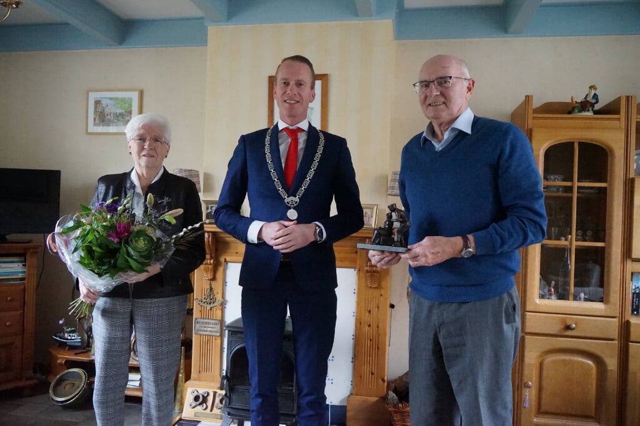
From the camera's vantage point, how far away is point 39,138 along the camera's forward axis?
3734mm

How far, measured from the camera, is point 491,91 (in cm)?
320

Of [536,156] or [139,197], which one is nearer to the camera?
[139,197]

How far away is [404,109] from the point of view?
3291 millimetres

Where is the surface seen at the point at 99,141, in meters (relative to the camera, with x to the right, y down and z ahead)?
(-1.83, -0.59, 3.64)

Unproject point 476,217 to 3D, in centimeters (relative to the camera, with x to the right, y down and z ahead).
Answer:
(47, 1, 131)

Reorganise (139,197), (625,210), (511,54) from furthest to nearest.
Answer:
(511,54) > (625,210) > (139,197)

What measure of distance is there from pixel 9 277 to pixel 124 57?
1.90 meters

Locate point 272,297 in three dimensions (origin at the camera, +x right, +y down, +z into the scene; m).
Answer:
(-0.16, 0.28, 1.46)

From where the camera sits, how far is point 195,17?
11.3 ft

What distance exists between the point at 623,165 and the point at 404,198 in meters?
1.92

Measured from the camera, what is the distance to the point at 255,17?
9.99 ft

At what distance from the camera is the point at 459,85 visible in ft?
4.52

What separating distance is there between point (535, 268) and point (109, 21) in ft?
11.8

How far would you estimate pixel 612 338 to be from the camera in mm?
2691

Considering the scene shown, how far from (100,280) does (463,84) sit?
1.34 m

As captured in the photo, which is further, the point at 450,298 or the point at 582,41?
the point at 582,41

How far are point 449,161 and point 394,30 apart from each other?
2.05 meters

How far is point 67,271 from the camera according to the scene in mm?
3668

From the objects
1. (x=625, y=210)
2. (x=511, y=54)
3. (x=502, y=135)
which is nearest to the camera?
(x=502, y=135)

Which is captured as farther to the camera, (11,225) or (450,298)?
(11,225)

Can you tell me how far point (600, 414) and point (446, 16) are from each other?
9.38ft

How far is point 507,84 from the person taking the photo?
319 centimetres
